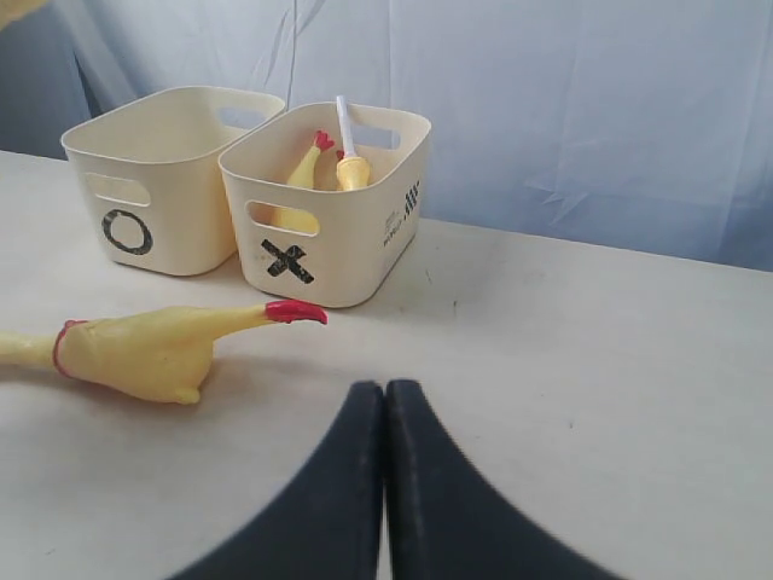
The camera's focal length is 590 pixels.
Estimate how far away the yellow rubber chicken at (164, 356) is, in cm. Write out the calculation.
Real span ≈ 7.6 cm
Opposite edges: (161, 310), (167, 402)
Apparent span = √((167 - 161)² + (402 - 310)²) = 92 px
Distance from the camera = focal length · real span / apparent span = 590 · 7.6 / 92 = 48.7 cm
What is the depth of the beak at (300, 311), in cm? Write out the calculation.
Real span ≈ 5.3 cm
Opposite edges: (265, 310), (325, 312)
Apparent span = √((325 - 265)² + (312 - 310)²) = 60 px
Distance from the camera = focal length · real span / apparent span = 590 · 5.3 / 60 = 52.1 cm
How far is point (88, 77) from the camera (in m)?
1.232
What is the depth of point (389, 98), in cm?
87.3
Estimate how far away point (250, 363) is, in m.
0.562
